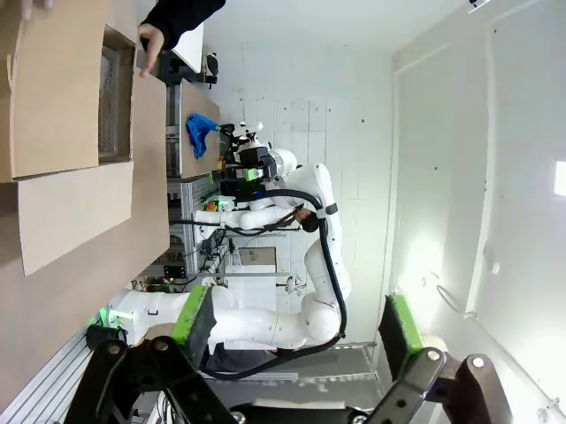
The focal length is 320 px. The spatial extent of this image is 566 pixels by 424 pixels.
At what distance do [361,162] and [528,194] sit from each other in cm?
205.8

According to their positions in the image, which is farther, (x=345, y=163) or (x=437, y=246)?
(x=345, y=163)

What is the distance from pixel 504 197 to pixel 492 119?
0.496m

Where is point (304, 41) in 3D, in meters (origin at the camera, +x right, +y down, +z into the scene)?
(0.210, -1.762, 2.907)

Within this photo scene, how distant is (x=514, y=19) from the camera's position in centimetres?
124.3

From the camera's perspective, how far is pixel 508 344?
1.444 metres

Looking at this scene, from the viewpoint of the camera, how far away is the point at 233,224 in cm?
195.7

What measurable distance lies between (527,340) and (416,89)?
235.4 centimetres

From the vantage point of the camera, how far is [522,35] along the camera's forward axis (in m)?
1.220

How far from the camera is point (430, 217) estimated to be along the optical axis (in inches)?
100.34

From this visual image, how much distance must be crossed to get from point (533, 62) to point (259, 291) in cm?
215.4

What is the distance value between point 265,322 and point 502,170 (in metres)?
1.651

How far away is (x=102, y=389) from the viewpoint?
0.254 feet

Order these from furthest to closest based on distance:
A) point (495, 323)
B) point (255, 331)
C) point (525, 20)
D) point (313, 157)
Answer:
point (313, 157)
point (495, 323)
point (525, 20)
point (255, 331)

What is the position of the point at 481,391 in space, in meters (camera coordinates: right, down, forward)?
(0.061, 0.054, 0.075)

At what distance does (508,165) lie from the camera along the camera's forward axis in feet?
5.064

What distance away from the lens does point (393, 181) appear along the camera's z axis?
3344 mm

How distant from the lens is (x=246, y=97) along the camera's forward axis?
3.117 meters

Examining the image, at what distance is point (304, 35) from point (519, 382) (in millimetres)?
3271

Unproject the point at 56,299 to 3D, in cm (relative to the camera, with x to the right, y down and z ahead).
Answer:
(-41.8, 15.3, 47.2)

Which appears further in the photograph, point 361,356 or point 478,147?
point 361,356

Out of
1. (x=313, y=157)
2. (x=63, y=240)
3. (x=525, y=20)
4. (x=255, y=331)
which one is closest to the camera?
(x=63, y=240)
